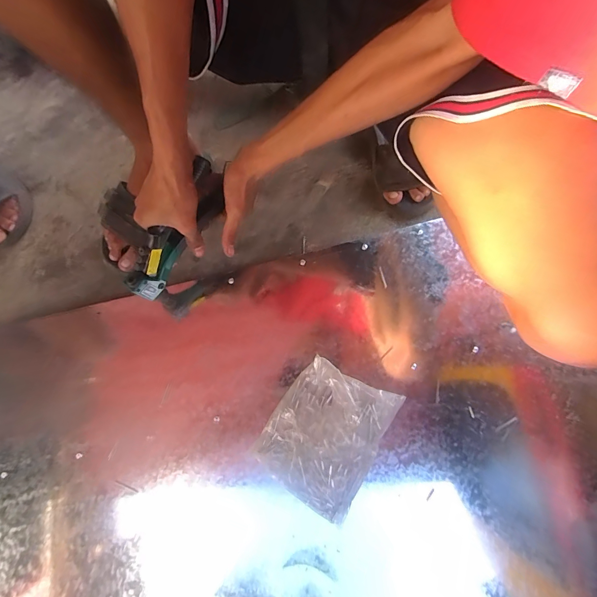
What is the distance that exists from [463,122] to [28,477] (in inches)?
26.55

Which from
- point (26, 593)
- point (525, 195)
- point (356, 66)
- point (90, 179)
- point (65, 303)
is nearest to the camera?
point (525, 195)

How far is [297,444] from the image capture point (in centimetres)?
46.9

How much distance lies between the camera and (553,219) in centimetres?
25.7

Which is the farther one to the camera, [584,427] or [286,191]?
[286,191]

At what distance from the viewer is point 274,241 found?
0.608 meters

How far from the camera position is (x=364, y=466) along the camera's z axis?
0.470 metres

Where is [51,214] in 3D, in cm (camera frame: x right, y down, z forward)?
(-44.4, -15.0, 62.1)

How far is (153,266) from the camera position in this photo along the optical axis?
468mm

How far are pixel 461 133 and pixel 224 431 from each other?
45.9 centimetres

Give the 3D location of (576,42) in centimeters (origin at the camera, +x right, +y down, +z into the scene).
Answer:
(17.9, -16.4, 22.2)

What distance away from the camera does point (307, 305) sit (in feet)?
3.359

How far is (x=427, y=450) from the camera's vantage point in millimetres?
481

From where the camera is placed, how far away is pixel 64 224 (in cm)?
61.7

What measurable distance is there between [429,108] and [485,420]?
412mm

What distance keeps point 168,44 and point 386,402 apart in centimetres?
47.3

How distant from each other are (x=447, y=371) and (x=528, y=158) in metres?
0.322

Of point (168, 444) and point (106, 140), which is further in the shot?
point (106, 140)

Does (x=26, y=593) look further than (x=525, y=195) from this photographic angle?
Yes

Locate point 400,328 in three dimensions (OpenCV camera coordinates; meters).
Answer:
(0.204, 0.060, 0.687)

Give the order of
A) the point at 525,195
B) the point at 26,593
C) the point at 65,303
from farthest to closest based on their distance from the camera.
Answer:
1. the point at 65,303
2. the point at 26,593
3. the point at 525,195

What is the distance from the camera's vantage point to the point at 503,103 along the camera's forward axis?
0.285 m

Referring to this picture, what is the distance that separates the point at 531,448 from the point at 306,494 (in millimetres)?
318
